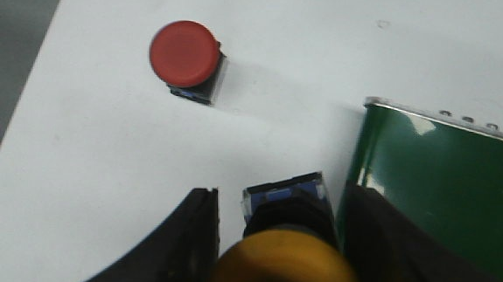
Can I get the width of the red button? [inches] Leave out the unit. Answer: 1.5
